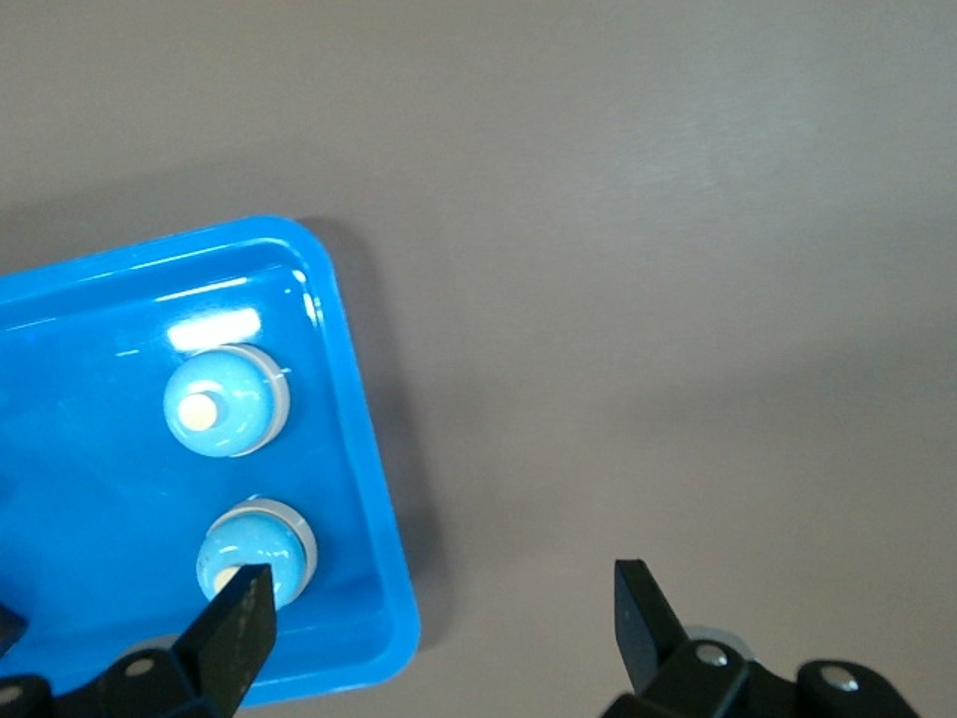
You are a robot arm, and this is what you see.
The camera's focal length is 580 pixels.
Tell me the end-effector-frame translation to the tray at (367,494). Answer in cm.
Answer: It's 5 centimetres left, 3 centimetres down and 14 centimetres forward.
